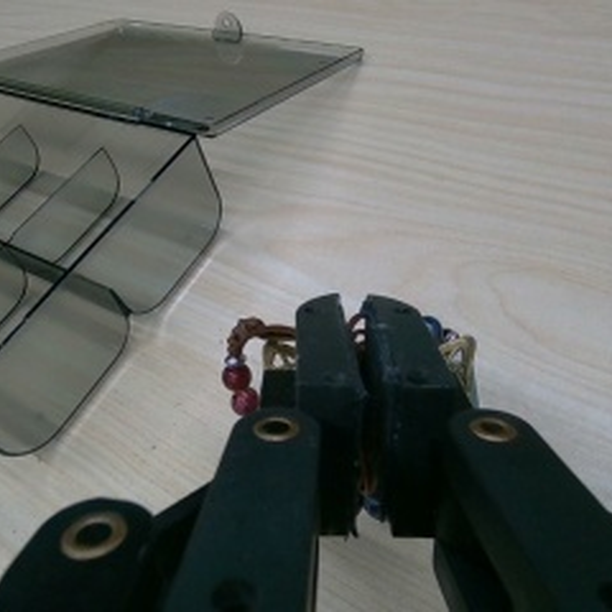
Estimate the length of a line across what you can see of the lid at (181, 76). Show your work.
True size: about 16.2 cm
Endpoints: (5, 89), (348, 64)
Apparent size = sqrt((348 - 5)^2 + (89 - 64)^2) = 344 px
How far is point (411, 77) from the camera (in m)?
0.27
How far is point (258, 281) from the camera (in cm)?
21.3
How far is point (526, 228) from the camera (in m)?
0.20
